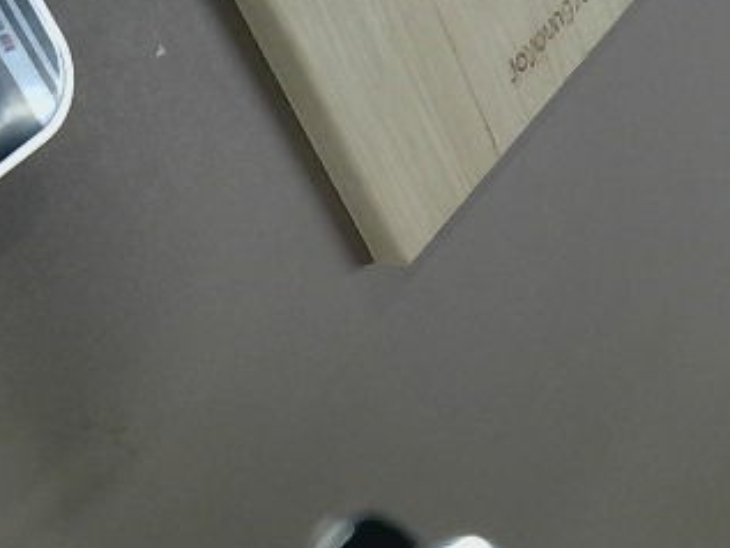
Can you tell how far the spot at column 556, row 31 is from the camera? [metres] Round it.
Its depth is about 0.43 m.
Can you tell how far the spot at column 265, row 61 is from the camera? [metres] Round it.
Its depth is about 0.35 m.
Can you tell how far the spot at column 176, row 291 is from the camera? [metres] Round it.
Its depth is about 0.33 m.
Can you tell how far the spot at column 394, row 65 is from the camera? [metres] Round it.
Its depth is about 0.37 m.
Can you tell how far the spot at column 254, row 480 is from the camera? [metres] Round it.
Its depth is about 0.37 m.
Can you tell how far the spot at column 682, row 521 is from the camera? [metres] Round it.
Its depth is about 0.60 m.
